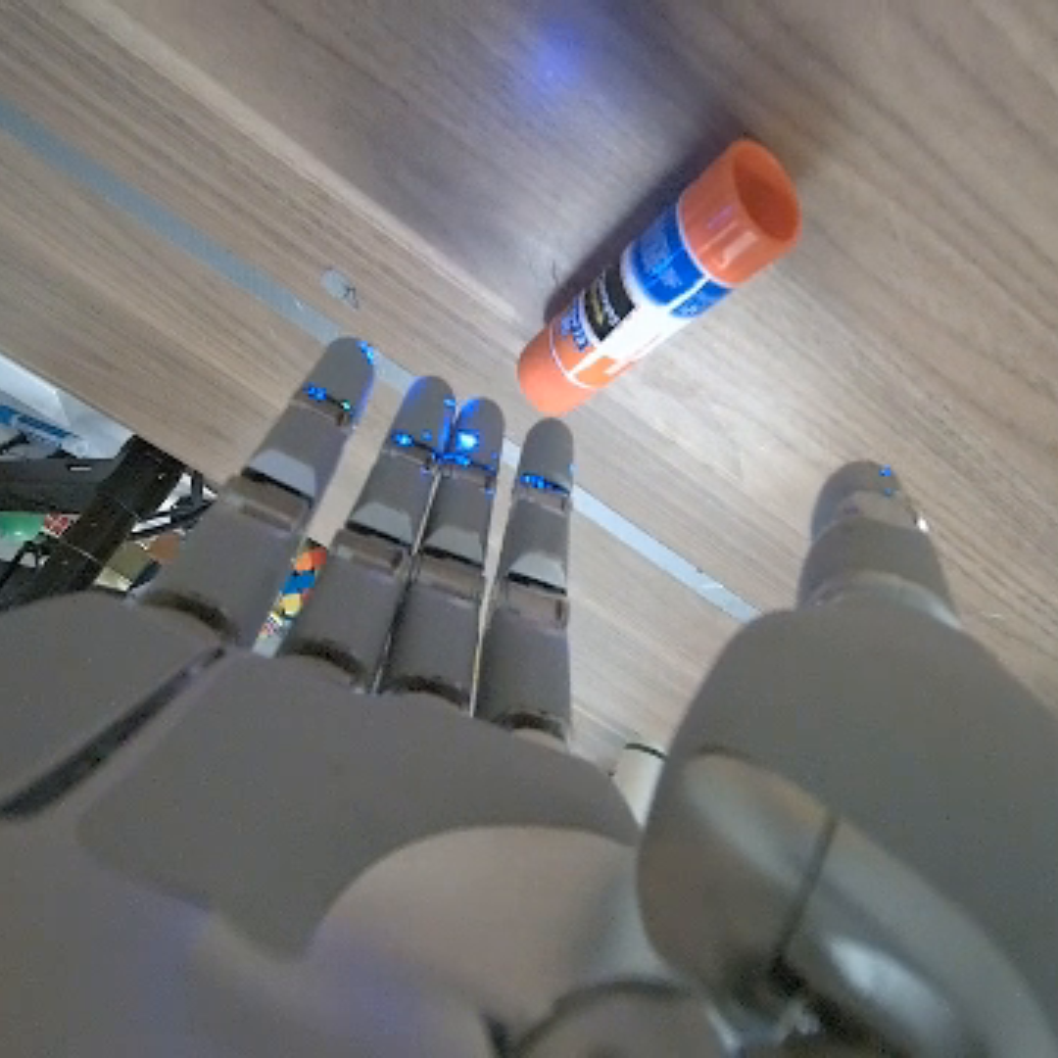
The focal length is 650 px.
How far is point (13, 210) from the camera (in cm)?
31.4
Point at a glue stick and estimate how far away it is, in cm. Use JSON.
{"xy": [656, 277], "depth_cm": 17.6}
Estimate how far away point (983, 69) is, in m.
0.14
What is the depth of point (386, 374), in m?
0.30
